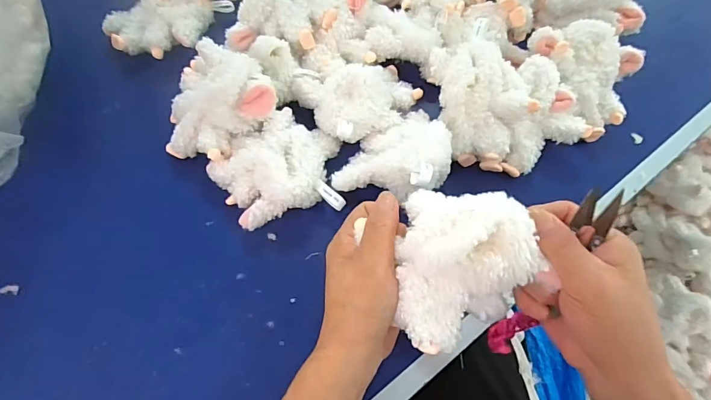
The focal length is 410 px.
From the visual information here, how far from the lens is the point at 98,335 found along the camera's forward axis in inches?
14.39

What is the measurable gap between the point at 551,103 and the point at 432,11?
0.183m

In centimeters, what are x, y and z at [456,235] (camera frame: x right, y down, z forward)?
(6.6, 2.3, 27.0)

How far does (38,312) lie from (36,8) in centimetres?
30.9

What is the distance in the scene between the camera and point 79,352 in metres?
0.357

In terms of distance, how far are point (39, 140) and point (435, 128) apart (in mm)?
396

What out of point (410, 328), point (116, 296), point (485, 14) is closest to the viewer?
point (410, 328)

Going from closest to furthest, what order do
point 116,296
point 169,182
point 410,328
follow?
point 410,328, point 116,296, point 169,182

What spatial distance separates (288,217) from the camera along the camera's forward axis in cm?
40.9

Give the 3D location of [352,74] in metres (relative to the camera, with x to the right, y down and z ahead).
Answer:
(-0.003, -0.126, 0.415)

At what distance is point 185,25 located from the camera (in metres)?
0.469

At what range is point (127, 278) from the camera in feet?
1.267

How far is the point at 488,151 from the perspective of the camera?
1.320ft

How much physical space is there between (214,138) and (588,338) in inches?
13.89

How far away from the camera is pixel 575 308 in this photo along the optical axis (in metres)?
0.268

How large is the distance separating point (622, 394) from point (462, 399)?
8.23 inches

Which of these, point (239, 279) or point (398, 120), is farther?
point (398, 120)

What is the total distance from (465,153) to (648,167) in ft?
0.675

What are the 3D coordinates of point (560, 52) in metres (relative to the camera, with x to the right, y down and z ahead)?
(0.219, -0.158, 0.441)

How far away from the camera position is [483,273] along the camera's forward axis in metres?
0.266

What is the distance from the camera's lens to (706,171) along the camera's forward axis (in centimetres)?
85.2

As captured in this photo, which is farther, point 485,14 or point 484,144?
point 485,14

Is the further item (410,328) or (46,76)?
(46,76)
